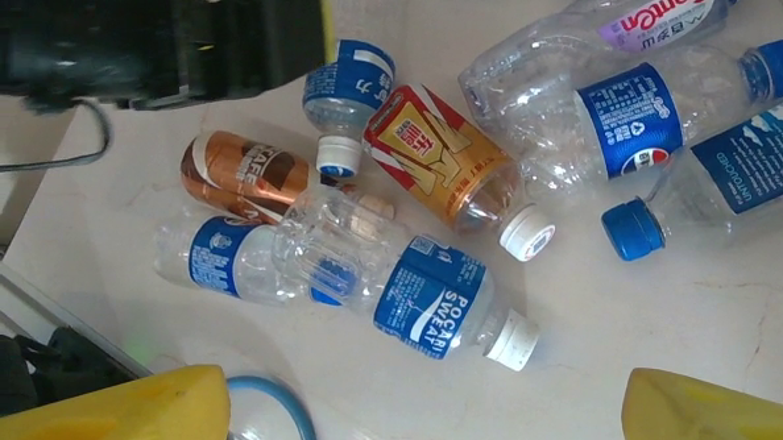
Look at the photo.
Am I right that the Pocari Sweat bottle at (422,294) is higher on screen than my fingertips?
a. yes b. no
a
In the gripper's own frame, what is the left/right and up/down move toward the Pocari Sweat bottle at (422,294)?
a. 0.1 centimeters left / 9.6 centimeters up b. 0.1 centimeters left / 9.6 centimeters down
b
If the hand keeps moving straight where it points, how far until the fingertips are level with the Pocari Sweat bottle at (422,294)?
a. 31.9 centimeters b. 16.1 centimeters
b
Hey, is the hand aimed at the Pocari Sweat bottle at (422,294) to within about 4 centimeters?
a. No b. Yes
a
